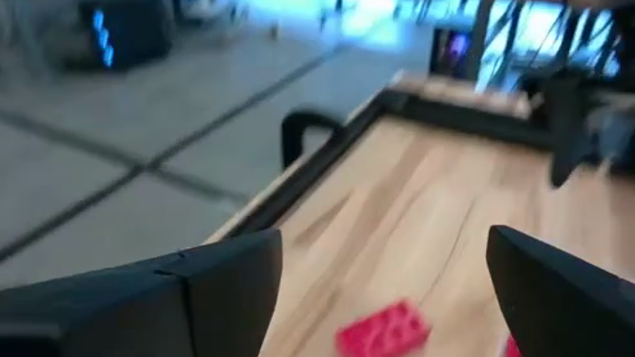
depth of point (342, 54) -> From the lens, point (342, 54) is about 3.34 meters away.
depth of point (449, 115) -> From the lens, point (449, 115) is about 0.61 meters away.
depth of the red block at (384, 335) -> From the lens, the red block at (384, 335) is about 0.31 meters away.
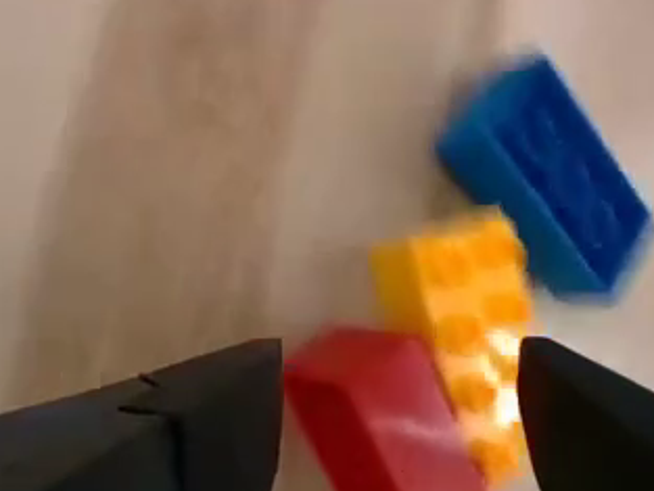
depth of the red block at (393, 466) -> From the lens, the red block at (393, 466) is about 0.13 meters away.
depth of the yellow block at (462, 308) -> From the lens, the yellow block at (462, 308) is about 0.15 meters away.
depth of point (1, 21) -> From the lens, point (1, 21) is about 0.12 meters away.
